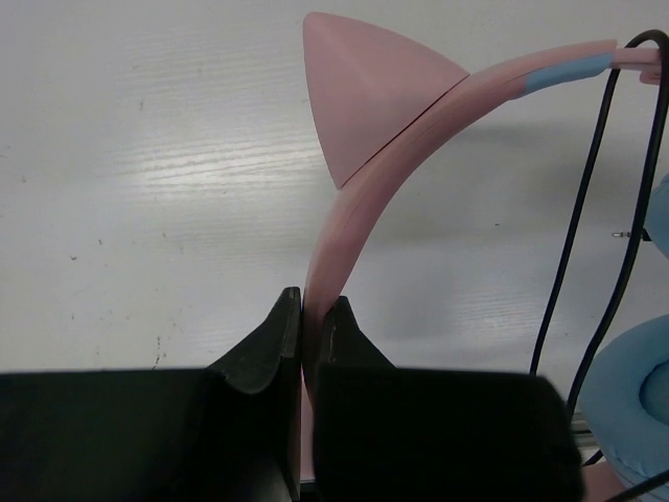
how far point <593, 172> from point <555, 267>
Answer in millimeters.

78

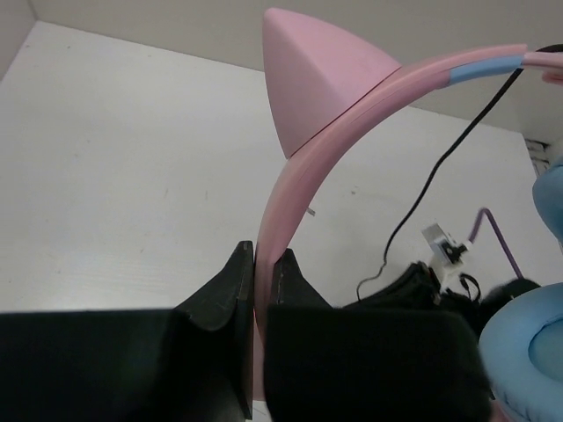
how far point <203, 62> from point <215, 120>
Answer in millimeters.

150

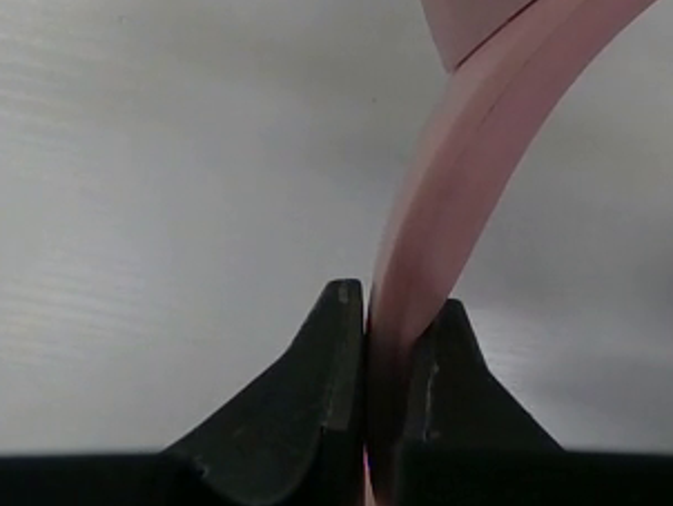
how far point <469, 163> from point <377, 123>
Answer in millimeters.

167

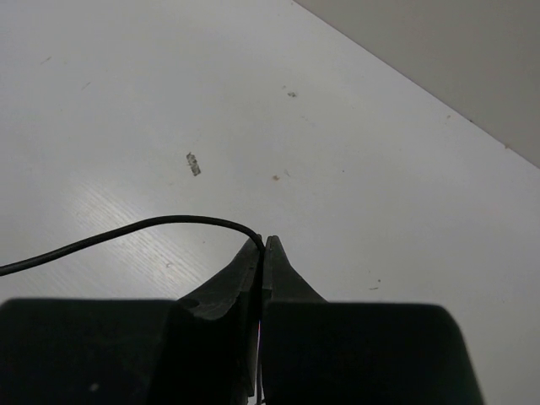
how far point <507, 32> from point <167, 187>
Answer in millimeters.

430

